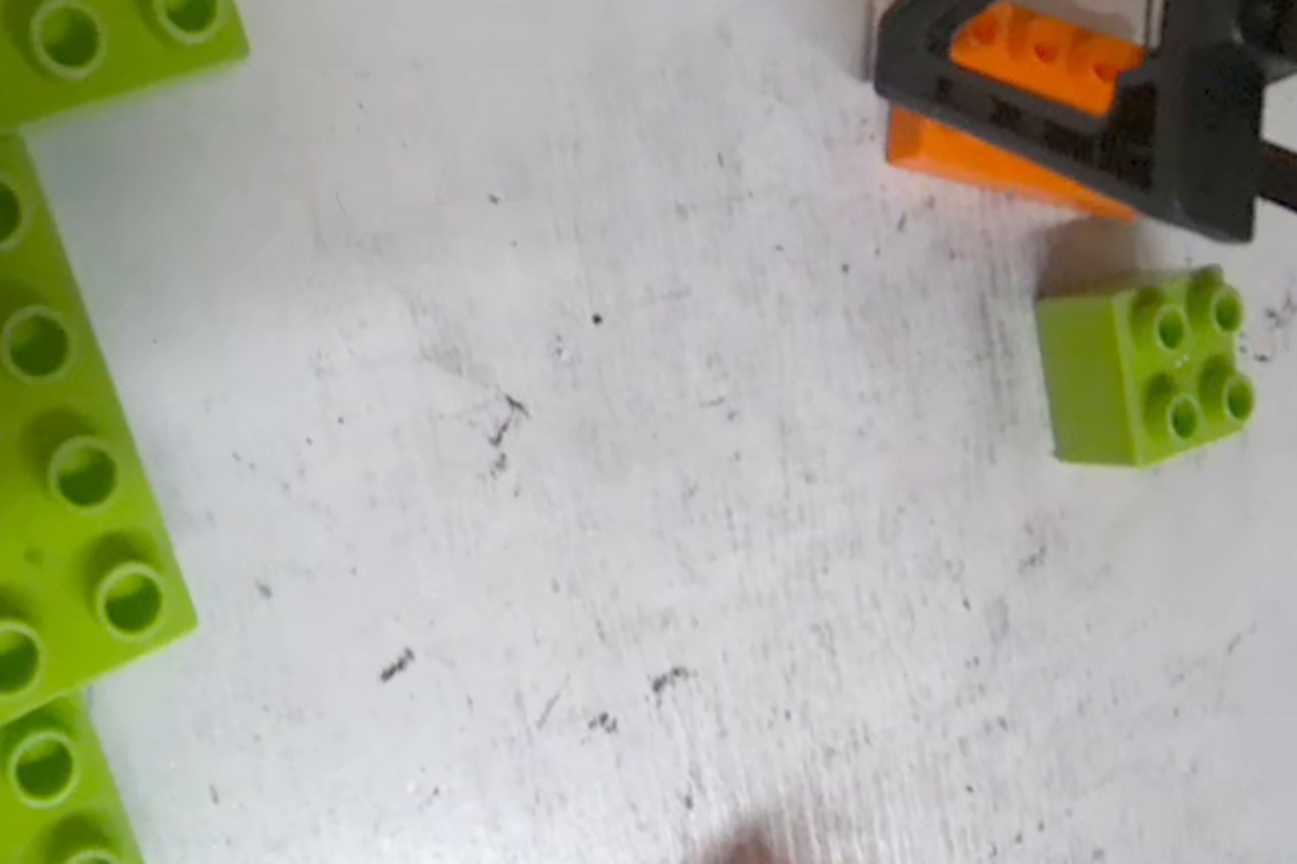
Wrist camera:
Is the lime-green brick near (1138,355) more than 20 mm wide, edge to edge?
Yes.

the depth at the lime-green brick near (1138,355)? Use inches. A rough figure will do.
10 in.

